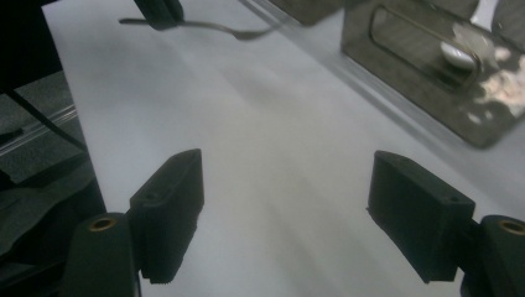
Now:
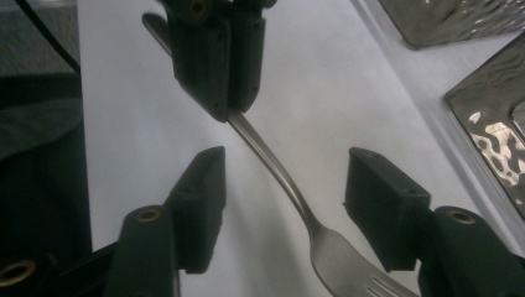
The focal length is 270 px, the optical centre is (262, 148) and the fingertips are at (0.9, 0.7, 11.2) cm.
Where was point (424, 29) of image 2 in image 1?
[307, 9]
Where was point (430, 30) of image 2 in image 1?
[312, 8]
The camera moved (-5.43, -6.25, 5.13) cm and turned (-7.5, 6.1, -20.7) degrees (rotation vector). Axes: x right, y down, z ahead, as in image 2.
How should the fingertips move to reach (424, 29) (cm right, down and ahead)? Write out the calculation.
Match in image 1: (307, 9)
Lens distortion: small
Without the rotation = (307, 9) rotated by (7.5, -6.1, 20.7) degrees = (336, -13)
Parallax in x = 336 − 424 = -88 px
Pixels from centre = 336 − 262 = 74 px
Depth = (focal length × move right − pixels from centre × move ahead) / parallax = (270 × (-5.43) − 74 × 5.13) / (-88) = (-1466.1 − 379.62) / (-88) = -1845.72 / (-88) = 21.0 cm
Right of the camera ≈ 12.7 cm
Down from the camera ≈ -9.4 cm
From the fingertips = (right, down, depth) − fingertips = (12.7, -9.4, 21.0) − (0.9, 0.7, 11.2) = (11.8, -10.1, 9.8) cm
Would closing now pinch that exact spot? no
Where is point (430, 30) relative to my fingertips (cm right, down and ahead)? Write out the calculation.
Match in image 1: (312, 8)
Lens distortion: small
Without the rotation = (312, 8) rotated by (7.5, -6.1, 20.7) degrees = (341, -12)
Parallax in x = 341 − 430 = -89 px
Pixels from centre = 341 − 262 = 79 px
Depth = (focal length × move right − pixels from centre × move ahead) / parallax = (270 × (-5.43) − 79 × 5.13) / (-89) = (-1466.1 − 405.27) / (-89) = -1871.37 / (-89) = 21.0 cm
Right of the camera ≈ 13.2 cm
Down from the camera ≈ -9.4 cm
From the fingertips = (right, down, depth) − fingertips = (13.2, -9.4, 21.0) − (0.9, 0.7, 11.2) = (12.3, -10.1, 9.8) cm
Would closing now pinch that exact spot? no
